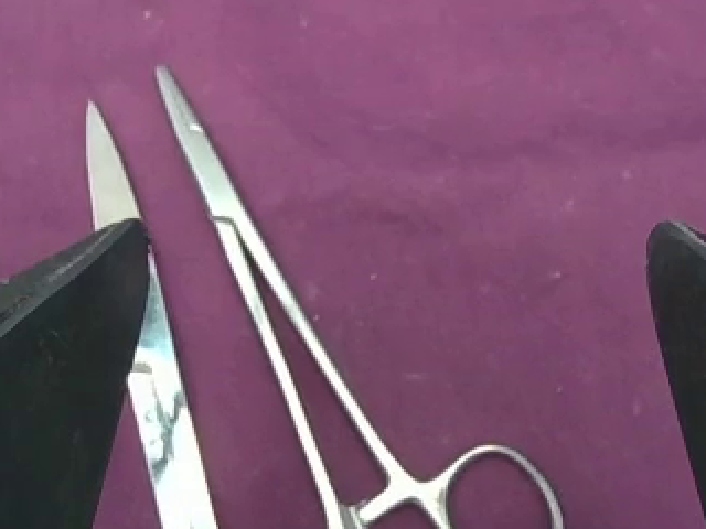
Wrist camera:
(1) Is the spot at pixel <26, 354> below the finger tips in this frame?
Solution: yes
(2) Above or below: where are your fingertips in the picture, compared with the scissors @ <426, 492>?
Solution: above
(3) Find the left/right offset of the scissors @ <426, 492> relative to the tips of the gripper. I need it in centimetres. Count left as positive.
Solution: -0.6
